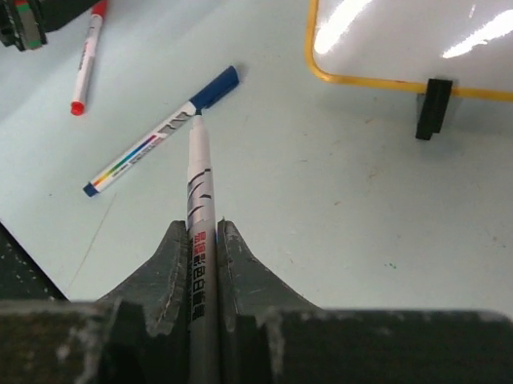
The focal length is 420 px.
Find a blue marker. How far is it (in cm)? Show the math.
Position in the image: (222, 85)
Opposite edges: (88, 195), (237, 73)
Apparent size = √((237 - 88)² + (195 - 73)²) = 193 px
Real size ≈ 13.8 cm
Distance = focal length · real size / apparent size = 420 · 13.8 / 193 = 30.0 cm
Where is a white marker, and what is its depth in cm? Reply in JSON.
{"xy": [87, 50], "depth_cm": 35.0}
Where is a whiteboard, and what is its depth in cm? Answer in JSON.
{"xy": [492, 19], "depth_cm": 22.6}
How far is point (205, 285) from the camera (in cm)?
11.0
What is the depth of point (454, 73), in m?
0.243
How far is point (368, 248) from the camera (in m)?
0.245
